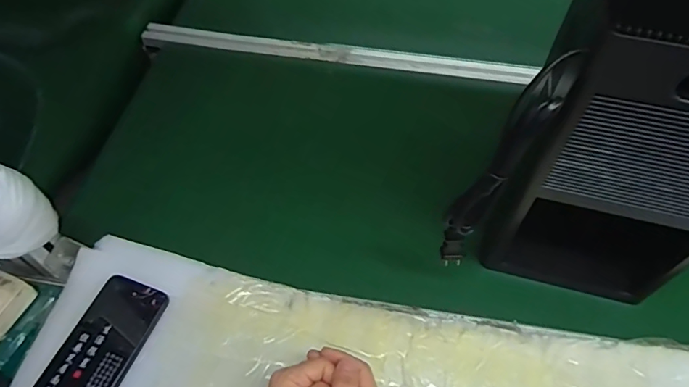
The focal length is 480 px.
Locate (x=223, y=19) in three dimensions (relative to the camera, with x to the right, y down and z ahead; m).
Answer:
(-0.244, -0.353, 0.956)

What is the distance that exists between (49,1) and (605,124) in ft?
3.426

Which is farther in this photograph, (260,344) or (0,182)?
(260,344)

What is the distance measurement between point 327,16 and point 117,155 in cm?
54.8

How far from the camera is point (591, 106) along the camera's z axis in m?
0.365

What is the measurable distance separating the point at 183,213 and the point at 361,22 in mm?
565

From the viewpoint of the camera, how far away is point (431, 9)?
38.48 inches

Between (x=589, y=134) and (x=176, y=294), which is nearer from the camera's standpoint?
(x=589, y=134)

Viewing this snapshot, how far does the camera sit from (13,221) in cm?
45.7

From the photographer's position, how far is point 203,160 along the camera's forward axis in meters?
0.746

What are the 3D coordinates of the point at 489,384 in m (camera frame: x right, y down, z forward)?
(0.151, 0.198, 0.501)

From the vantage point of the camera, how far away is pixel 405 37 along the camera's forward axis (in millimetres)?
998

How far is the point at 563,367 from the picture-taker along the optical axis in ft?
1.674

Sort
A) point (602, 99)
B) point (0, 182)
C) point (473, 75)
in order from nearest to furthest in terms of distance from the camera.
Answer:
1. point (602, 99)
2. point (0, 182)
3. point (473, 75)

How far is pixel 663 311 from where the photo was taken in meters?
0.623

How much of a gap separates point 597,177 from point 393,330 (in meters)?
0.262

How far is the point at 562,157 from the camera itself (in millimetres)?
413

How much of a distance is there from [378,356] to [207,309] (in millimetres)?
198

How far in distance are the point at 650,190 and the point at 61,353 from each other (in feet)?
1.955

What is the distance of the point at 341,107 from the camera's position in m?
0.800

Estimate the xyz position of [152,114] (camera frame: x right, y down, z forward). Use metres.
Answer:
(-0.293, -0.122, 0.726)

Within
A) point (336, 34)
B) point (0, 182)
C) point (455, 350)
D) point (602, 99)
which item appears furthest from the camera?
point (336, 34)

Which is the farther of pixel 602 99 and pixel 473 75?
pixel 473 75
